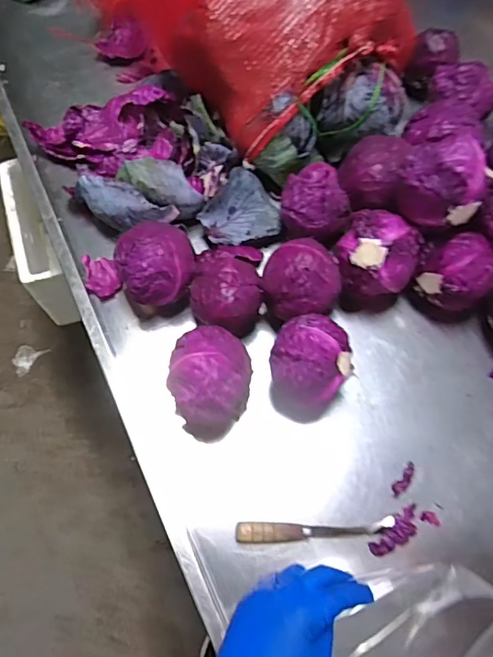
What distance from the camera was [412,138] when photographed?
0.801 m

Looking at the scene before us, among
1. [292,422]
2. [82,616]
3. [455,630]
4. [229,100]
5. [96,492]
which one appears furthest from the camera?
[96,492]

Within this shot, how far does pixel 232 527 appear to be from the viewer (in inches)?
24.75

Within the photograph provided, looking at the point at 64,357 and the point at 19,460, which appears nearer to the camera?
the point at 19,460

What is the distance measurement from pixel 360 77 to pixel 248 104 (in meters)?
0.168

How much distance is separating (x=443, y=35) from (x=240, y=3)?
1.179ft

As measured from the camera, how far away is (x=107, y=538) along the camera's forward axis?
1.284 metres

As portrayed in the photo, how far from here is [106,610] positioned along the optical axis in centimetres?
119.9

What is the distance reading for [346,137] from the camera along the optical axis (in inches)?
32.20

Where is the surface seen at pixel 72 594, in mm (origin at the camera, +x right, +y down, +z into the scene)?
(-468, 718, 1217)

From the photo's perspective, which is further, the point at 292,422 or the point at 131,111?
the point at 131,111

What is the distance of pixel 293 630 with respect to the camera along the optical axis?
336 millimetres

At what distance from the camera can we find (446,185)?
2.158 ft

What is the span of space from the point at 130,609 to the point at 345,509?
86.2cm

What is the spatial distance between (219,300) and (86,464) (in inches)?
37.12

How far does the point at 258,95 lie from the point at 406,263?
336mm

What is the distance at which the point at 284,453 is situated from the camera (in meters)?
0.700

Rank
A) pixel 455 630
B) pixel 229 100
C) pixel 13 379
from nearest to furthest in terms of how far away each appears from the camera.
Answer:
pixel 455 630 → pixel 229 100 → pixel 13 379

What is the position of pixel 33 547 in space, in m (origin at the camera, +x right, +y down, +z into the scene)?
(-0.594, 0.612, 1.266)

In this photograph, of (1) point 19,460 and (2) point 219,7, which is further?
(1) point 19,460

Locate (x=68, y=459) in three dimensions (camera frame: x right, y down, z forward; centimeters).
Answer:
(-53.3, 39.5, 139.2)

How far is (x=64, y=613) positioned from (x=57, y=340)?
2.648 ft

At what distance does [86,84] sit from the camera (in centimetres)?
95.6
